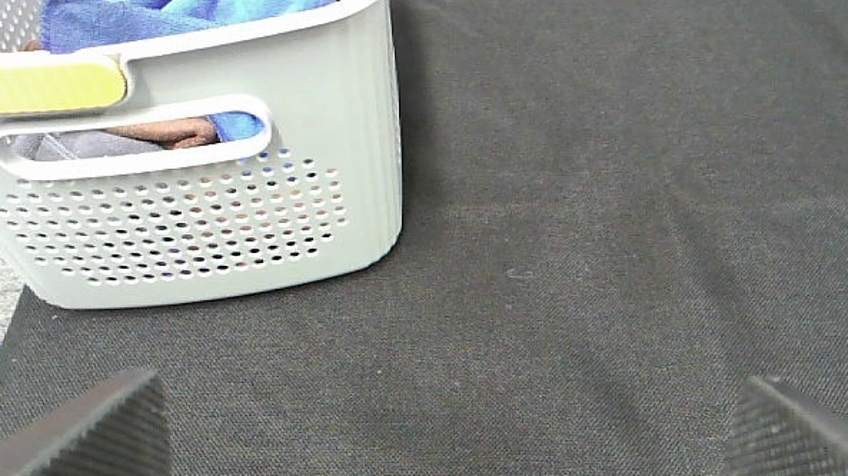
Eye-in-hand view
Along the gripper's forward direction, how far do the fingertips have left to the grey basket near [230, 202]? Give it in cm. 25.1 cm
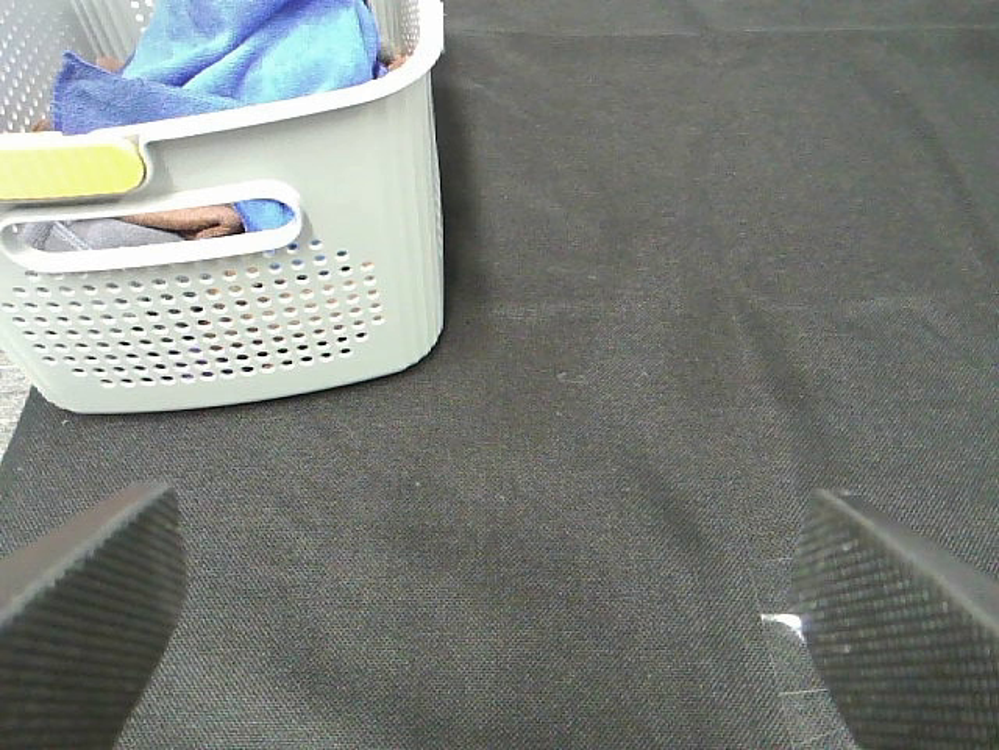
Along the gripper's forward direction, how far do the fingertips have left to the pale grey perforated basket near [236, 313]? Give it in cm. 25.5 cm
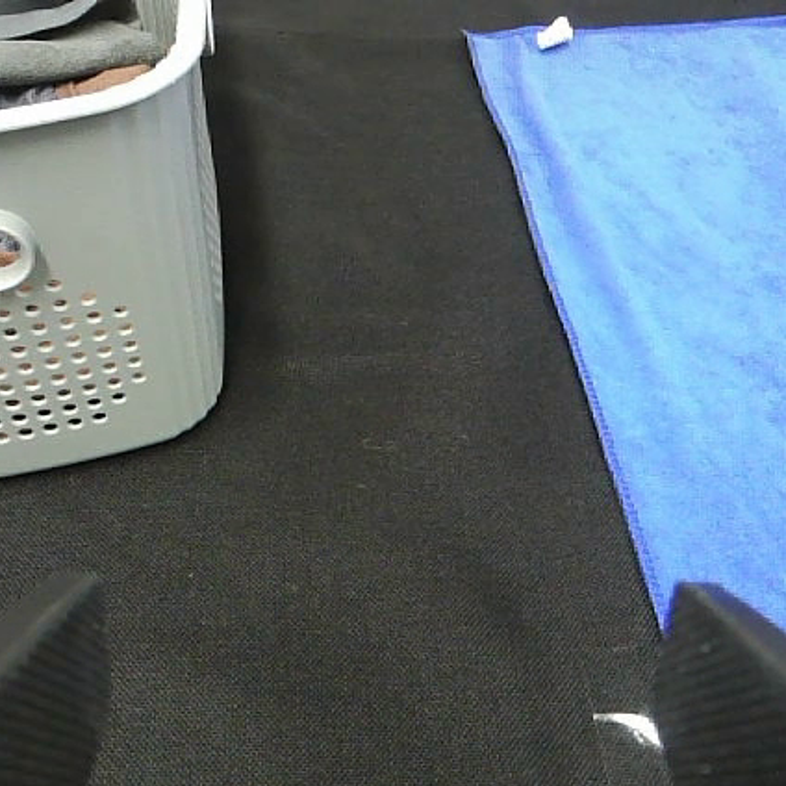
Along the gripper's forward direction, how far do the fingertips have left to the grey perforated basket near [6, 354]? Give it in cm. 24.5 cm
